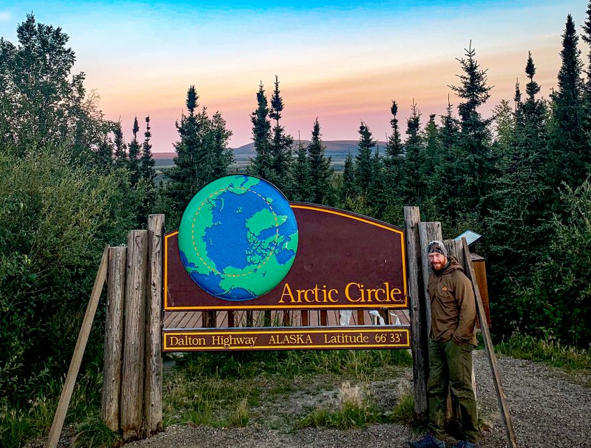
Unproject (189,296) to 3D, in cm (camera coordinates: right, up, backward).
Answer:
(-124, -86, -605)

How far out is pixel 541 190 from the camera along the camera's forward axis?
74.9 ft

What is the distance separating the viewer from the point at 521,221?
2254 centimetres

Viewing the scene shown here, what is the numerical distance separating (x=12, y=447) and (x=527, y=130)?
3052cm

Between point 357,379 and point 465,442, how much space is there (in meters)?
3.01

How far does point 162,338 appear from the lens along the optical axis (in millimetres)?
5958

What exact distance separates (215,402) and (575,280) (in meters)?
9.12

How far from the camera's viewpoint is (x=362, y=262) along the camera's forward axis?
20.1 ft

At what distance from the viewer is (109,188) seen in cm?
1535

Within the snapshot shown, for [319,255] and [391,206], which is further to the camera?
[391,206]

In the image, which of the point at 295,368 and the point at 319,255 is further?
the point at 295,368

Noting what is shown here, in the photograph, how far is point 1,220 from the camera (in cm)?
850

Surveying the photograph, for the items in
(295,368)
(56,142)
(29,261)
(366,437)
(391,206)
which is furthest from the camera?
(391,206)

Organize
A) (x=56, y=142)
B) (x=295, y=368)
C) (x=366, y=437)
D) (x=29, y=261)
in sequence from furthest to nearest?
(x=56, y=142) > (x=295, y=368) > (x=29, y=261) > (x=366, y=437)

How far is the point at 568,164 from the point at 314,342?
26.1m

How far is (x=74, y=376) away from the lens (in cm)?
479

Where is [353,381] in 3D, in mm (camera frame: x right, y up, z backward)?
(917, -2479, -8116)

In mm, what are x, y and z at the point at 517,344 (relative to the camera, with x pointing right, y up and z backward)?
(4508, -2446, -10556)

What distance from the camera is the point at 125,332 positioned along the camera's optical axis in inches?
232

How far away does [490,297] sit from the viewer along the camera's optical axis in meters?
21.9

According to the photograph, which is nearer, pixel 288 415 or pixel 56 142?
pixel 288 415

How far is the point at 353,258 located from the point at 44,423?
4.23m

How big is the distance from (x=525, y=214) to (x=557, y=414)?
1827 centimetres
